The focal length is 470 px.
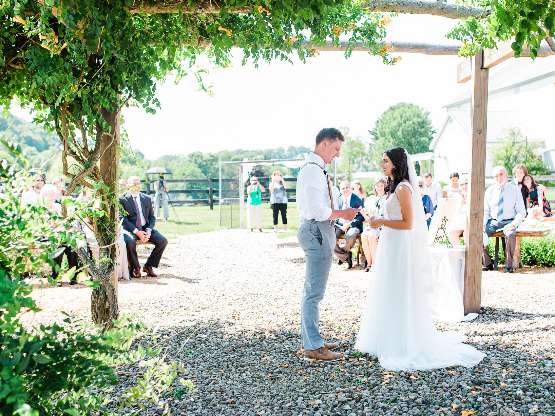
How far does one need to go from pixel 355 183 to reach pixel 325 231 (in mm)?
5895

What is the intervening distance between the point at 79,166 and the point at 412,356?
3.30 m

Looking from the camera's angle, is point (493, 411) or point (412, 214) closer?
point (493, 411)

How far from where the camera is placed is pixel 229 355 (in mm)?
4204

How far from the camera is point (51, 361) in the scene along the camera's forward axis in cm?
159

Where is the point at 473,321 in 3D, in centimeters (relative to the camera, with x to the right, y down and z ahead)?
(215, 125, 503)

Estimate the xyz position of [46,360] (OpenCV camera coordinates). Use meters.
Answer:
(-0.74, 0.49, 1.55)

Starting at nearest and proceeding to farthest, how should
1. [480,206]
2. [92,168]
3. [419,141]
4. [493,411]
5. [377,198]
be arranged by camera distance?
[493,411]
[92,168]
[480,206]
[377,198]
[419,141]

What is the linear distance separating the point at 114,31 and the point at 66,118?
0.87 metres

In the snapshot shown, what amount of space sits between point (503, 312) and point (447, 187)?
6168 mm

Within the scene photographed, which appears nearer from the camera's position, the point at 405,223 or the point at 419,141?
the point at 405,223

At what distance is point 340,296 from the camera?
6401 millimetres

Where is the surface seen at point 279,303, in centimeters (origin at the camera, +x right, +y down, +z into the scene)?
(3, 127, 617)

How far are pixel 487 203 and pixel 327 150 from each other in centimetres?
573

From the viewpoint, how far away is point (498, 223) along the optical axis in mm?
8139

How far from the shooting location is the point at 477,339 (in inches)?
175

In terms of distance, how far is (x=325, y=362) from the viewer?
155 inches

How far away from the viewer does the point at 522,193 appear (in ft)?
28.8

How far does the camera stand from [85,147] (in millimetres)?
4083

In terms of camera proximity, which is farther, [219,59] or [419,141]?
[419,141]

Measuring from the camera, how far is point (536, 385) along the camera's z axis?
3297 mm

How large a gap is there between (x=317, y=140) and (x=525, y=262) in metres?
6.29

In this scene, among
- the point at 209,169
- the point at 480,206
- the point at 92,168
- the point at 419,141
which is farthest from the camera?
the point at 419,141
